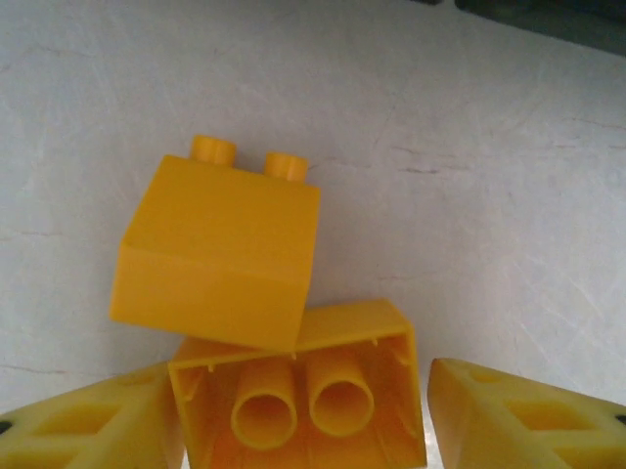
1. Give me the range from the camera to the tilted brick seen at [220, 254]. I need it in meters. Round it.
Close to 0.06 meters.
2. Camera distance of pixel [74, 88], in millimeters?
It's 86 millimeters away.
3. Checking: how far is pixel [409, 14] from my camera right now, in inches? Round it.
About 3 inches from the camera.
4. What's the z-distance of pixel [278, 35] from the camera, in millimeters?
Approximately 87 millimeters.
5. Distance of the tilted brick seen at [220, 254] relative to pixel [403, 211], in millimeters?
I get 50 millimeters.
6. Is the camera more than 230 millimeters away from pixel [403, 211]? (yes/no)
No
